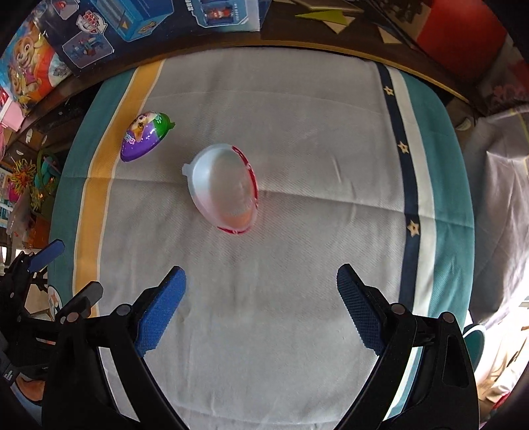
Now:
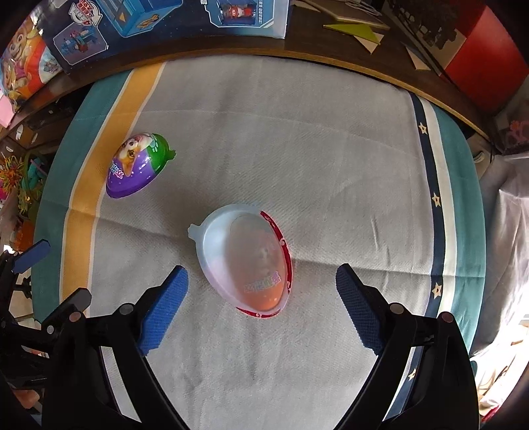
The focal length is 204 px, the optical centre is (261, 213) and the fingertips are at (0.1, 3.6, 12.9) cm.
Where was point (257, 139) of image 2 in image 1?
[236, 107]
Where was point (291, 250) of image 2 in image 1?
[263, 183]
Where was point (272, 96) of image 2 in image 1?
[249, 75]
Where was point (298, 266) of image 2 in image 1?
[269, 196]
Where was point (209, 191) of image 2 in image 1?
[199, 145]
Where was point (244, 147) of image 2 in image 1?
[226, 113]
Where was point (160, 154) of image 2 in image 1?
[163, 125]
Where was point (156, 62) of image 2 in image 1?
[157, 60]
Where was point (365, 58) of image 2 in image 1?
[331, 38]
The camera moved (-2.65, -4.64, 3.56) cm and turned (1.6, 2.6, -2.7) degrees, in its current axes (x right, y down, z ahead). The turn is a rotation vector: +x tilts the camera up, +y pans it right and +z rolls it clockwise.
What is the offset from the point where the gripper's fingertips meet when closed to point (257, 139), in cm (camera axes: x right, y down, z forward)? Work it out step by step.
Same point in image 1: (236, 107)
Lens distortion: too large to triangulate
Depth: about 16.0 cm
Right of the camera: about -0.4 cm
Down from the camera: about -6.1 cm
From the fingertips = (right, down, depth) - fingertips = (-0.4, -6.1, 16.0) - (0.1, 3.6, 12.9) = (-0.5, -9.7, 3.1) cm
Between the fingers? no
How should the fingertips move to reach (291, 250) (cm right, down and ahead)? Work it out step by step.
Same point in image 1: (263, 183)
Lens distortion: small
With the camera's turn undone = (263, 183) rotated by (-1.6, -2.6, 2.7) degrees = (255, 189)
Shift in y = 189 - 250 = -61 px
Pixels from centre = 189 - 213 = -24 px
Depth = (focal length * move down - pixels from centre * move ahead) / shift = (204 * (-4.64) - (-24) * 3.56) / (-61) = (-946.56 - (-85.44)) / (-61) = -861.12 / (-61) = 14.1 cm
Right of the camera = (x - centre x) * depth / focal length = (291 - 261) * 14.1 / 204 = 2.1 cm
Down from the camera = (y - centre y) * depth / focal length = (250 - 213) * 14.1 / 204 = 2.6 cm
From the fingertips = (right, down, depth) - fingertips = (2.1, 2.6, 14.1) - (0.1, 3.6, 12.9) = (2.0, -1.0, 1.2) cm
Between the fingers? maybe
